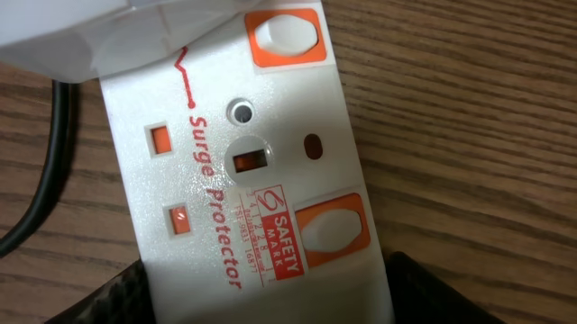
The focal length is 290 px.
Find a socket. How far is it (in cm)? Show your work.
Pixel: (261, 180)
Endpoints: (129, 209), (358, 155)
Apparent size = √((358 − 129)² + (209 − 155)²) = 235 px
Real size ≈ 6.3 cm
Depth = focal length × real size / apparent size = 290 × 6.3 / 235 = 7.8 cm
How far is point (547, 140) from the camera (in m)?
0.102
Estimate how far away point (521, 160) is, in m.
0.102
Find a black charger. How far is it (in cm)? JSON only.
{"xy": [50, 154], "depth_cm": 10.2}
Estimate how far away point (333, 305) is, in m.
0.078
